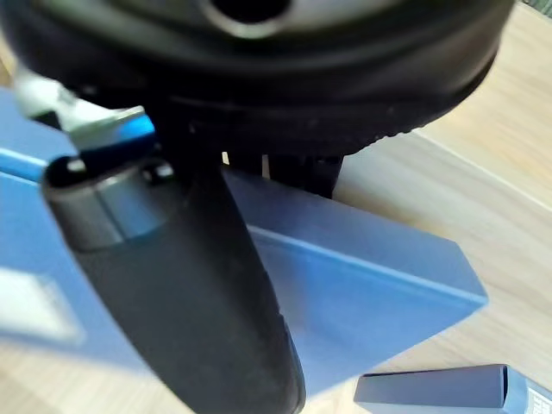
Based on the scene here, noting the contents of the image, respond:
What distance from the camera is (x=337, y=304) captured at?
106 mm

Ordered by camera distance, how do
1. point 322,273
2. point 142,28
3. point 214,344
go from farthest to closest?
point 322,273 → point 214,344 → point 142,28

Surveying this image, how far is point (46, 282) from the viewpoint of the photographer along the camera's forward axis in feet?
0.381

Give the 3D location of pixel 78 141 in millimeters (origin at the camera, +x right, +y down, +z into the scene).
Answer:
(-38, -13, 49)

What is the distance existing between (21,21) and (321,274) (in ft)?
0.311

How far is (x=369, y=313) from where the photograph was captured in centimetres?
11.0

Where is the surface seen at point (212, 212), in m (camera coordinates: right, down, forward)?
(-0.015, 0.001, 0.057)

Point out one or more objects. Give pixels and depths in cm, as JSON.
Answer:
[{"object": "folder", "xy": [371, 293], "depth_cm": 10.2}]

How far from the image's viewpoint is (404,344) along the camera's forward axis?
12.2cm

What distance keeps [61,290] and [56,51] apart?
121 mm

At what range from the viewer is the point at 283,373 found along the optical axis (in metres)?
0.078

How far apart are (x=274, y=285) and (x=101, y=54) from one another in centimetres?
8.1

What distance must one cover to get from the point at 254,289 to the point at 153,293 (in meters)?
0.023

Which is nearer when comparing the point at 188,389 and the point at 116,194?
the point at 116,194

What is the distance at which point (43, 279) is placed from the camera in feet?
0.375

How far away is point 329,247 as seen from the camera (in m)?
0.092

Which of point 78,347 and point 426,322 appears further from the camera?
point 78,347

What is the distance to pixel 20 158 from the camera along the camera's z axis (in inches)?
3.03
